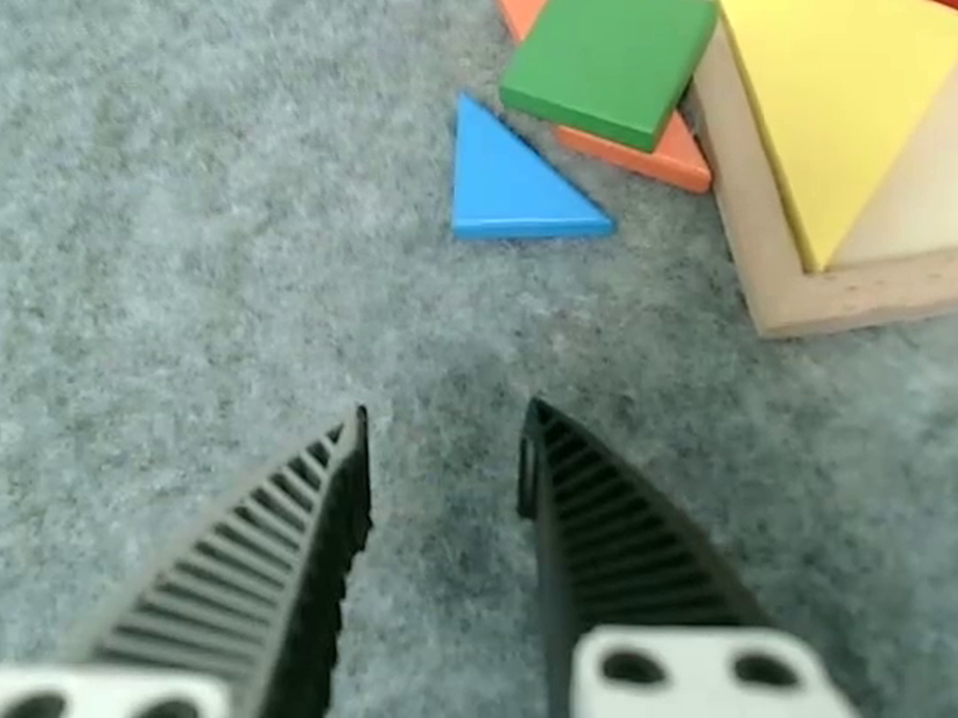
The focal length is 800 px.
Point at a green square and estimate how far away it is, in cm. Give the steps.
Location: (608, 57)
Edges: (532, 30), (688, 78)
Span in pixels = √((688 − 532)² + (78 − 30)²) = 163 px
Actual span ≈ 3.4 cm
Distance = focal length × actual span / span in pixels = 800 × 3.4 / 163 = 16.7 cm
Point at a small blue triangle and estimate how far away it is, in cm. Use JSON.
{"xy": [511, 194], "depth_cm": 16.1}
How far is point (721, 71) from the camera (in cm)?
16.1
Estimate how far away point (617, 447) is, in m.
0.146
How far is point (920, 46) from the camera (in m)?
0.157
